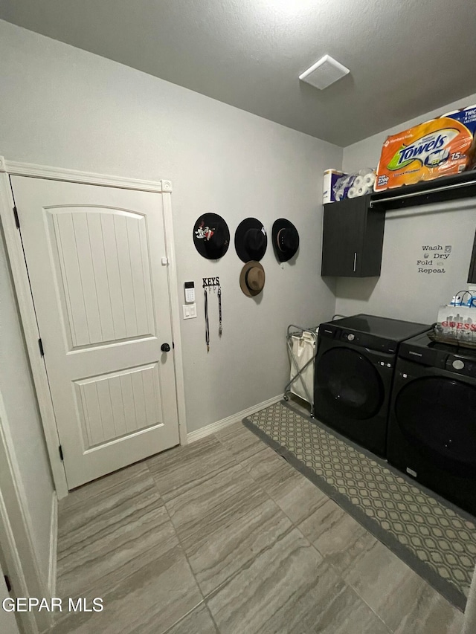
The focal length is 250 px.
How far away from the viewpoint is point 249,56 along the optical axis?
150 cm

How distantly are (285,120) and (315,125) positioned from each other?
0.31 m

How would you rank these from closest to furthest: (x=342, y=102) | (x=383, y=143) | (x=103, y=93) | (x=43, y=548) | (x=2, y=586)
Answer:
(x=2, y=586) → (x=43, y=548) → (x=103, y=93) → (x=342, y=102) → (x=383, y=143)

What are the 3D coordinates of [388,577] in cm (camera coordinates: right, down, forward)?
(75, 129, 123)

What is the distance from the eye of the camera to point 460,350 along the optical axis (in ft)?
5.16

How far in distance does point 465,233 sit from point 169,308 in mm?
2475

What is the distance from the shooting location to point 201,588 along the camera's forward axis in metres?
1.21

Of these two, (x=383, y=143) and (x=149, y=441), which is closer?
(x=149, y=441)

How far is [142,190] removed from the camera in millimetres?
1709

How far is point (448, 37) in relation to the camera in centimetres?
140

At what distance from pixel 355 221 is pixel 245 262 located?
1.17m

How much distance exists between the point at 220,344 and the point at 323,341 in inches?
37.3

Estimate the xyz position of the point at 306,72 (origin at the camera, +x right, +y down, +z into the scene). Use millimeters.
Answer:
(443, -1594, 1612)

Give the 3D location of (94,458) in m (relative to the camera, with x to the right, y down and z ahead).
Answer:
(-1.04, 1.03, 1.80)

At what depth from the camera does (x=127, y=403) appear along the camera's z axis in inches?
74.1

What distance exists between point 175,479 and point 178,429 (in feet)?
1.28

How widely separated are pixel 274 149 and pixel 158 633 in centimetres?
321

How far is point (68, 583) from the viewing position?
48.7 inches

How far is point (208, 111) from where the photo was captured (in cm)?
190

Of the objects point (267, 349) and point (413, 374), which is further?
point (267, 349)

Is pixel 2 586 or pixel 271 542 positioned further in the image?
pixel 271 542

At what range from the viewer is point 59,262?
4.98 feet

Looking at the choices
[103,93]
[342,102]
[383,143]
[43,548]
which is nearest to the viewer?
[43,548]
